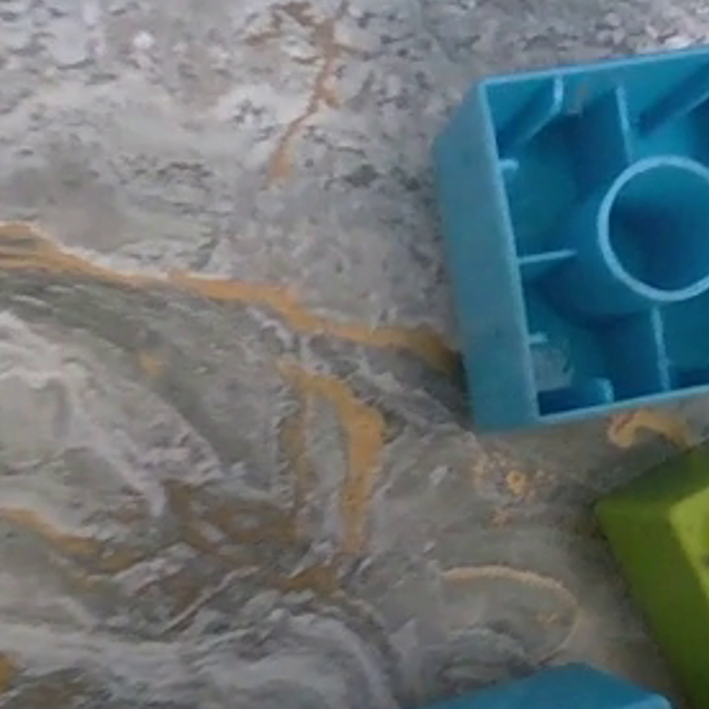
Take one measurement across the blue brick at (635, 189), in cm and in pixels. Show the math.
Real size ≈ 3.2 cm
Opposite edges: (615, 59), (668, 399)
Apparent size = sqrt((668 - 615)^2 + (399 - 59)^2) = 344 px
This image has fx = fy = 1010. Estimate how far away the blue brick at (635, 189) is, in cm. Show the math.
Depth = focal length * real size / apparent size = 1010 * 3.2 / 344 = 9.4 cm
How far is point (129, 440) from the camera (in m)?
0.113
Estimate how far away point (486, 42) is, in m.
0.113
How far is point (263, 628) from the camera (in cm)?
11.4
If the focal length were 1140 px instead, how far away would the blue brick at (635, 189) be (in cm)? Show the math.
Depth = focal length * real size / apparent size = 1140 * 3.2 / 344 = 10.6 cm
